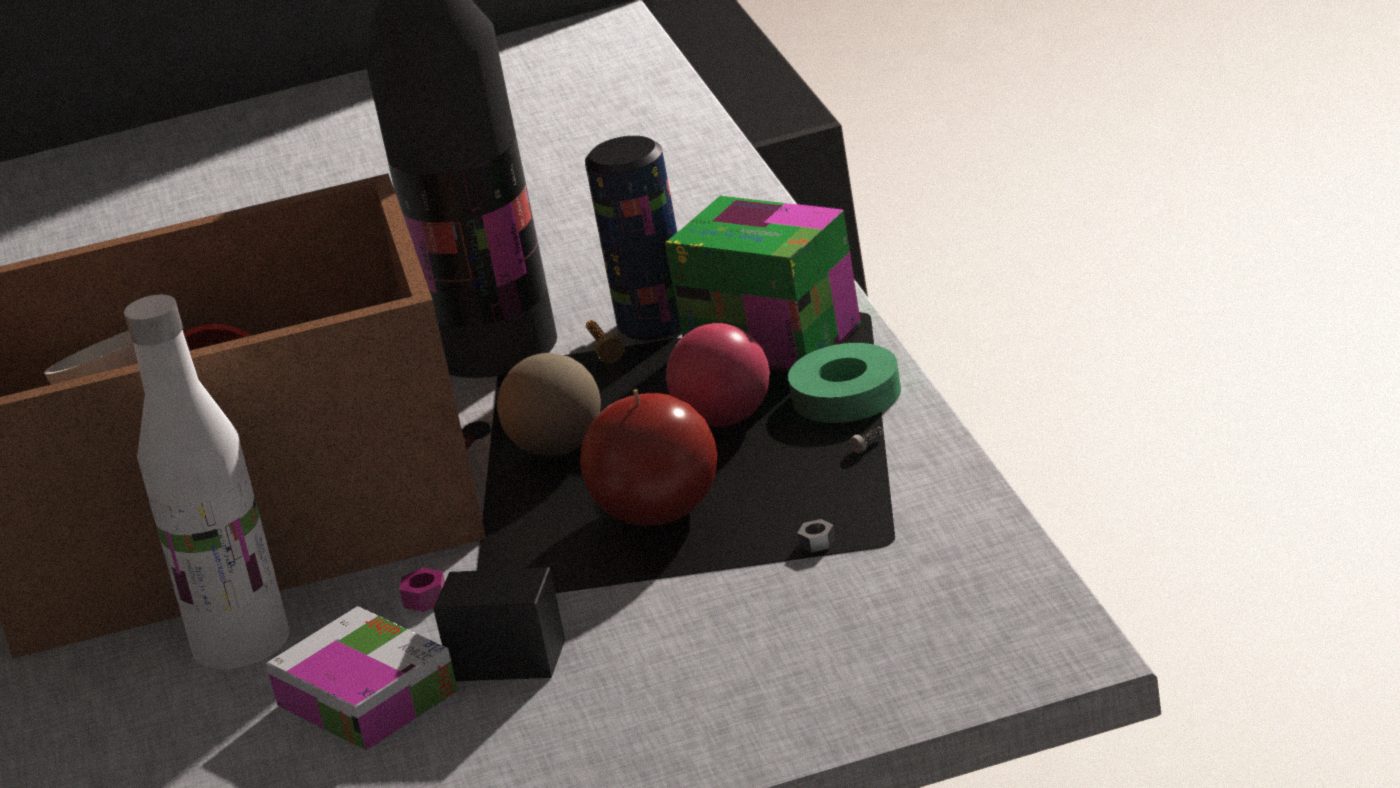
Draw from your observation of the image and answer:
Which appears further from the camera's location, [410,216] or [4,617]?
[410,216]

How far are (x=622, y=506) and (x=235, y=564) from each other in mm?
238

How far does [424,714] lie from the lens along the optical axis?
6.221 ft

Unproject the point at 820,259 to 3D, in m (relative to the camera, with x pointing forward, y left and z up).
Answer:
(2.166, -0.079, 0.089)

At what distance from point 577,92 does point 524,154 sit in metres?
0.11

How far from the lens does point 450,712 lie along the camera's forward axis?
1.89 meters

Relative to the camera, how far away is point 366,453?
2013 mm

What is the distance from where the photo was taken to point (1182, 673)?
3.24m

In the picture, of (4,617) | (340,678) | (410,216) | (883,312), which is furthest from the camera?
(883,312)

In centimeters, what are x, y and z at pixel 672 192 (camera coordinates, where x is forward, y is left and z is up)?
(246.1, 2.1, 15.1)

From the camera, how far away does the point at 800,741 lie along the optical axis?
1.81 meters

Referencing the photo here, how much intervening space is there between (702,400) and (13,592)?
1.462 feet

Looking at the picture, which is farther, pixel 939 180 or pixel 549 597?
pixel 939 180

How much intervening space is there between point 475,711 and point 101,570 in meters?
0.28

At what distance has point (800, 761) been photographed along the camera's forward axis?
5.890 ft

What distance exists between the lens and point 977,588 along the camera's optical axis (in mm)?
1918

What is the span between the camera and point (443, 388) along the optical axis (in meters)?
2.00
